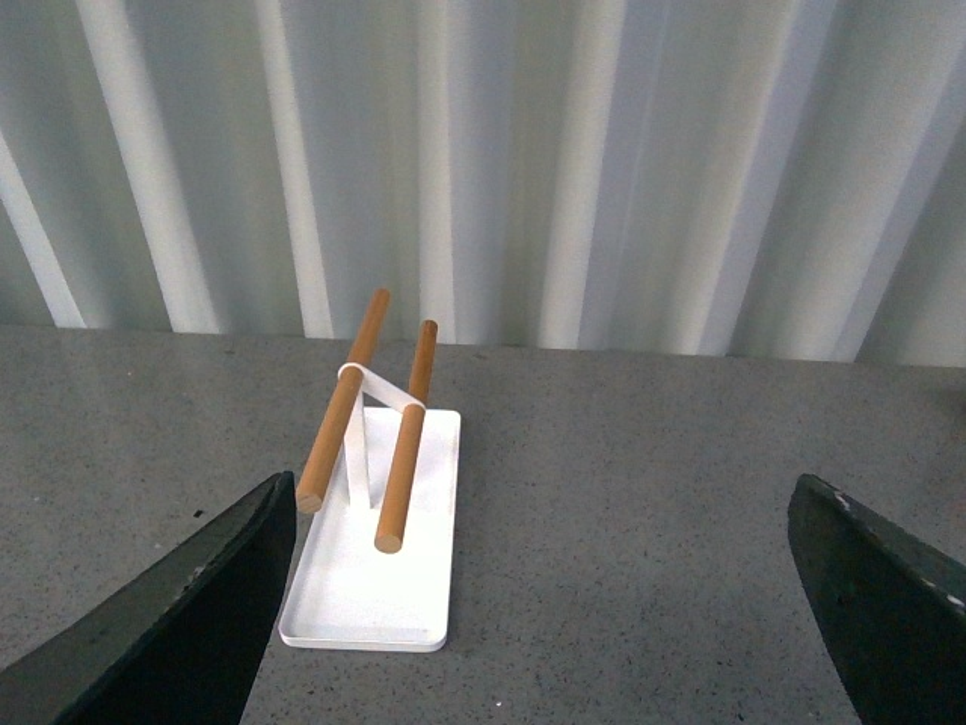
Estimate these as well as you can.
- the white tray seen at (379, 580) L-R distance from jaws: Left 0.081 metres
- the white tray seen at (379, 580) depth along approach from fingertips: 0.217 metres
